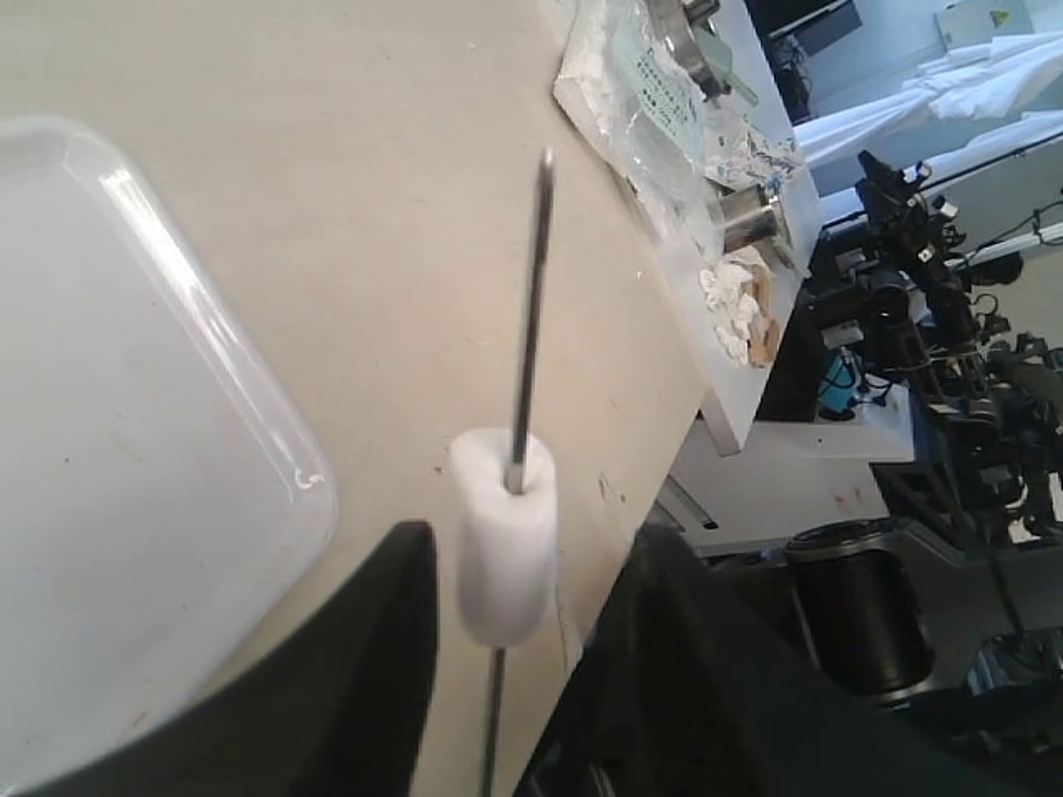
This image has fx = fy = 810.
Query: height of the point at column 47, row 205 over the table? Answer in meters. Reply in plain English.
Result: It's 0.000m up.
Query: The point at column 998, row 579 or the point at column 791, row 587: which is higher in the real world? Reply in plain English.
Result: The point at column 998, row 579 is higher.
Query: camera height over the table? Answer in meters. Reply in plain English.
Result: The camera is at 0.267m.
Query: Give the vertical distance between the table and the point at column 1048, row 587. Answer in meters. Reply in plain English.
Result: It's 0.243m up.
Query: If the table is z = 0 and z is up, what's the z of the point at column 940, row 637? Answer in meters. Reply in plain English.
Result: It's 0.187m up.
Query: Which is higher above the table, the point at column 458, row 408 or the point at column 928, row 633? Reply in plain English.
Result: It's the point at column 928, row 633.
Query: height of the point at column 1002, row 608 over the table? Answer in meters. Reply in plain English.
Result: It's 0.220m up.
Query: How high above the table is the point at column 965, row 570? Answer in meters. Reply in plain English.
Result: It's 0.210m up.
